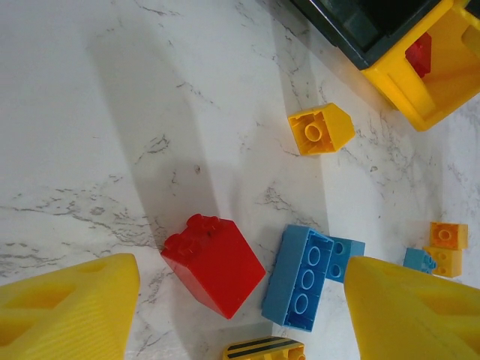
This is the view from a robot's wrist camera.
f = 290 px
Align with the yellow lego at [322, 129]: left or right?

right

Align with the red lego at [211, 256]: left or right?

left

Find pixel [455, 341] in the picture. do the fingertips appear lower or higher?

higher

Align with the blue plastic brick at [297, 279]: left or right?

right

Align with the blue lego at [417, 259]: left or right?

right

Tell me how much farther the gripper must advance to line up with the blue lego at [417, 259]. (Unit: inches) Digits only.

6.9

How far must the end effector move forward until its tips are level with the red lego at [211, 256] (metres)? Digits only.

0.033

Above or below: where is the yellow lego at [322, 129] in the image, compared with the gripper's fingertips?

above

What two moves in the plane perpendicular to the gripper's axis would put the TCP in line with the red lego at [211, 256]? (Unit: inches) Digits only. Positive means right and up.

-0.6, -1.1

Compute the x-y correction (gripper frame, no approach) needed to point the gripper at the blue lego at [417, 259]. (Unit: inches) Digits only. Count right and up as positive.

7.7, -6.6

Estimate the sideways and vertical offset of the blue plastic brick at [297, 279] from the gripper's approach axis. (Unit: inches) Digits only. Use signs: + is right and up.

1.4, -3.1

